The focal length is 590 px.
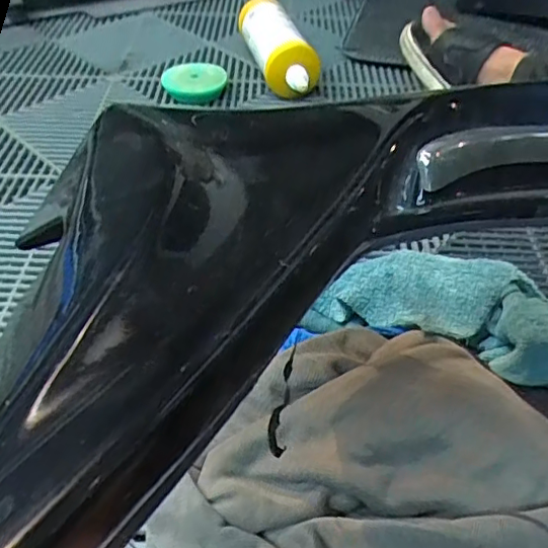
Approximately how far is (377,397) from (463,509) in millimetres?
89

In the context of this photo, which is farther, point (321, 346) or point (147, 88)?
point (147, 88)

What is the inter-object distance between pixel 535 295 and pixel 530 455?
14.4 cm

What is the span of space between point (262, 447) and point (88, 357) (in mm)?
312

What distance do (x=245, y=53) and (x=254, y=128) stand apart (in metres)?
0.784

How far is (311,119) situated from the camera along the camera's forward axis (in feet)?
0.881

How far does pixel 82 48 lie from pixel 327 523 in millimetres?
859

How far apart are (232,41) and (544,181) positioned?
904 mm

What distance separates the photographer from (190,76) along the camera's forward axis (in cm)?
92.2

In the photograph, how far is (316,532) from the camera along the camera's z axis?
1.266 feet

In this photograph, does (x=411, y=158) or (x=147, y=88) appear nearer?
(x=411, y=158)

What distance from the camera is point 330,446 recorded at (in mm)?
408

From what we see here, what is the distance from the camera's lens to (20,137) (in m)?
0.811

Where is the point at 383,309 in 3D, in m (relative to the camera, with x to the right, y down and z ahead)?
(0.097, 0.032, 0.523)

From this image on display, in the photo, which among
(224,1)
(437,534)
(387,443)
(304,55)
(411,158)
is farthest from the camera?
(224,1)

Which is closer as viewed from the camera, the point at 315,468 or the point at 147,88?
the point at 315,468

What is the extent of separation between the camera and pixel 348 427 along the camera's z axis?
1.341 feet

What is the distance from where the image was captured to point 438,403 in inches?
16.22

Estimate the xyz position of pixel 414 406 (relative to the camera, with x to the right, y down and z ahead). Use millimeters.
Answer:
(99, 93, 411)

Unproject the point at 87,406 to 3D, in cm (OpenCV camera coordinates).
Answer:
(-3.6, 2.6, 11.6)

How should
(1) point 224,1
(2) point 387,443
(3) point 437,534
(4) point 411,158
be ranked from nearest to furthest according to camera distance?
(4) point 411,158 → (3) point 437,534 → (2) point 387,443 → (1) point 224,1

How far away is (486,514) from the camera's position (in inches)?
14.80

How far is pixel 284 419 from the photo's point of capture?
0.433 meters
